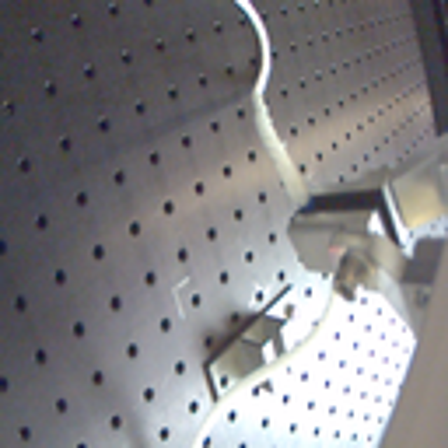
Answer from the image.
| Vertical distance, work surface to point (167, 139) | 0.0 cm |
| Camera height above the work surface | 20.2 cm |
